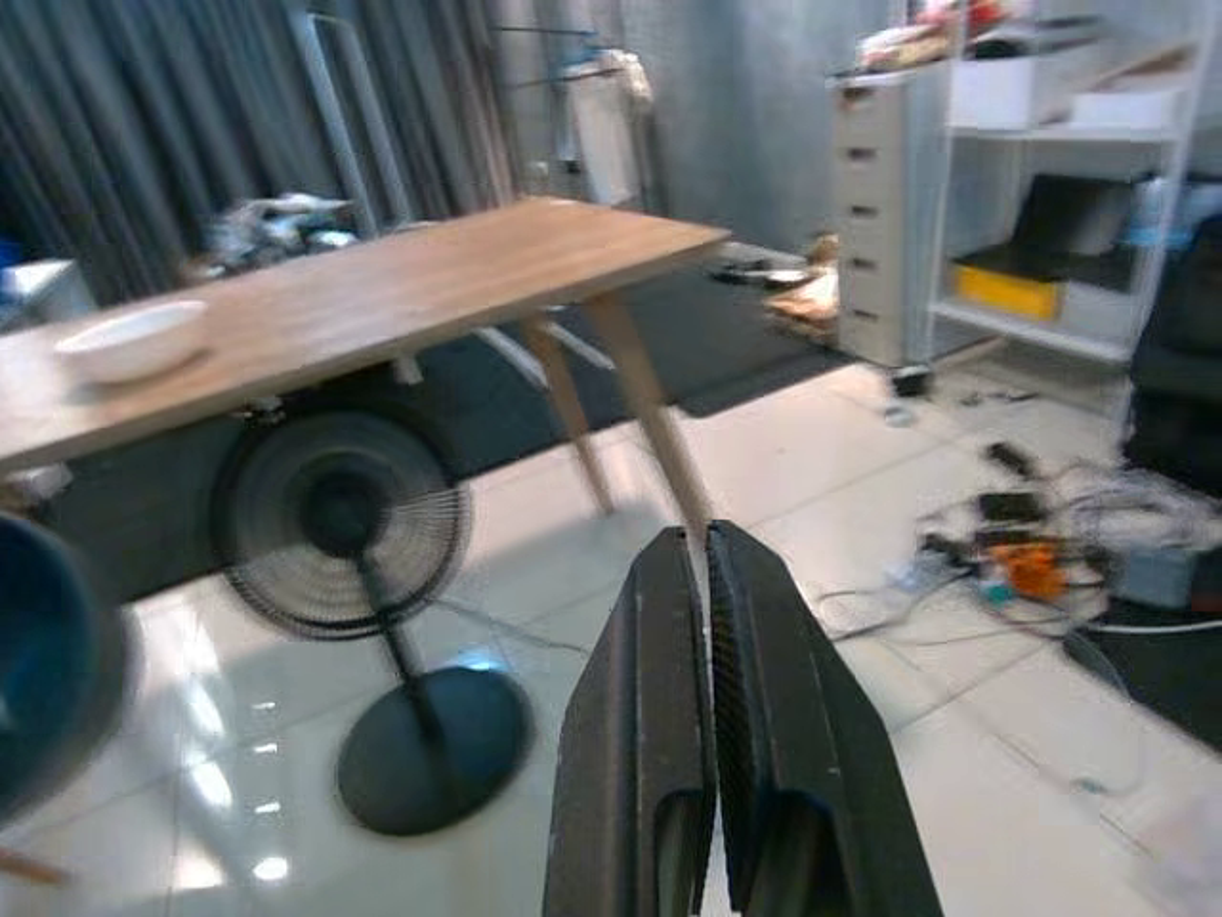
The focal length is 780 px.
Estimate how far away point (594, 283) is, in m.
0.848
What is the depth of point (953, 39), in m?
1.645
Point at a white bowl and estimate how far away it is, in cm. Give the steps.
Pixel: (130, 341)
Endpoints: (62, 364), (203, 324)
Span in the image = √((203 − 62)² + (364 − 324)²) = 147 px
Actual span ≈ 15.0 cm
Depth = focal length × actual span ÷ span in the image = 780 × 15.0 ÷ 147 = 79.6 cm
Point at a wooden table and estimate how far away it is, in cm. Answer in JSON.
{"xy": [365, 298], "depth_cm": 88.8}
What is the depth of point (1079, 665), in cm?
108.2
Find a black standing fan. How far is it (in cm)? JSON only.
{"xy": [344, 524], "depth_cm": 96.3}
